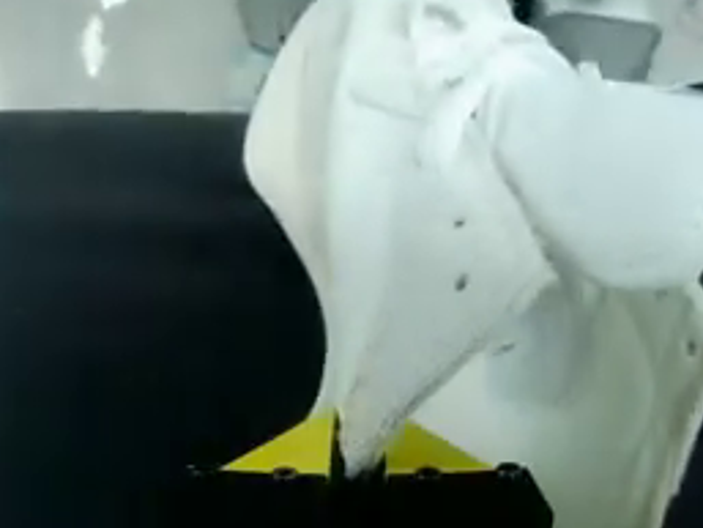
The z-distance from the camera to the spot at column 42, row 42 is 131.8 centimetres.
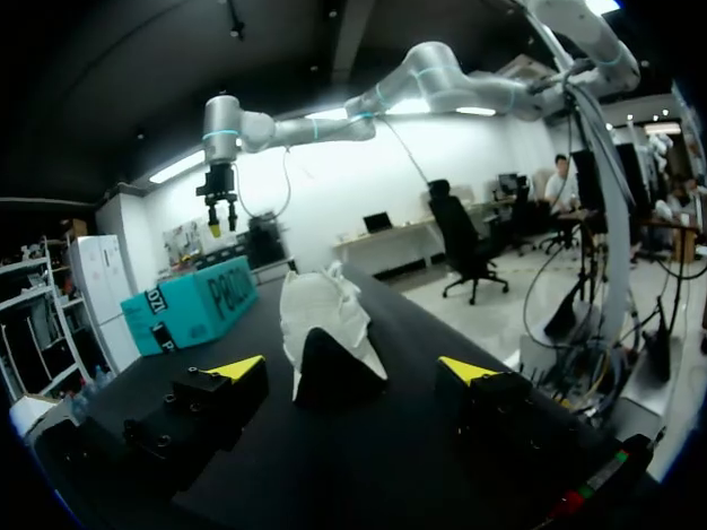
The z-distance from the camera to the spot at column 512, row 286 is 193.7 centimetres.
